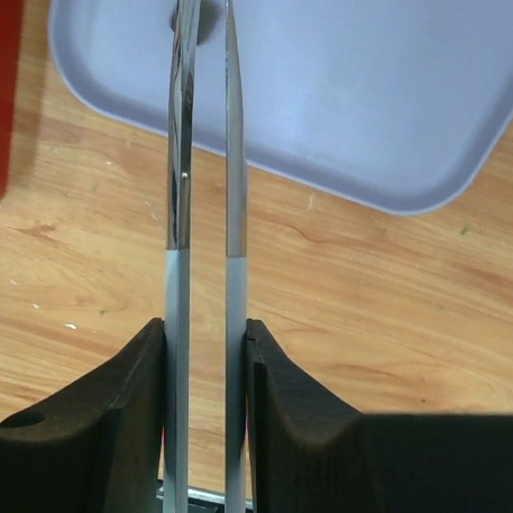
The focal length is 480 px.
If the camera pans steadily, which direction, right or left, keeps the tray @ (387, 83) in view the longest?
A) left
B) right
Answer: B)
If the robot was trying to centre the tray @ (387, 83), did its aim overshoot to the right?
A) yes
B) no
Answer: B)
